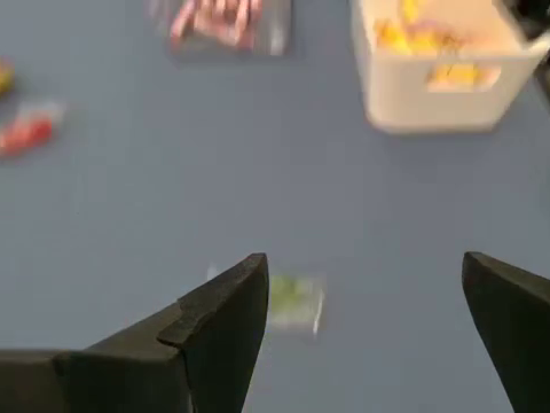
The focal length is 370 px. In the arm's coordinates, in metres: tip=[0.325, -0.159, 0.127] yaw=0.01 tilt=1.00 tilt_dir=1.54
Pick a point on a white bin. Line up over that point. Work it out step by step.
White bin: at (409, 107)
Spot straight below the gripper: (333, 381)
Error right in the image ≈ 0.060 m
Error up in the image ≈ 0.197 m
Image right, in the arm's axes = (cos(yaw), sin(yaw)) = (cos(0.01), sin(0.01)) = (1.000, 0.010)
Image up, in the arm's axes = (-sin(yaw), cos(yaw)) = (-0.010, 1.000)
Move = error right * image right + error up * image up = 0.060 * (1.000, 0.010) + 0.197 * (-0.010, 1.000) = (0.058, 0.198) m
New position = tip + move = (0.325, -0.159) + (0.058, 0.198) = (0.383, 0.039) m
Distance to move = sqrt(0.058^2 + 0.198^2) = 0.206 m
Lined up to begin with (within 0.02 m)? 0.206 >= 0.02, so no
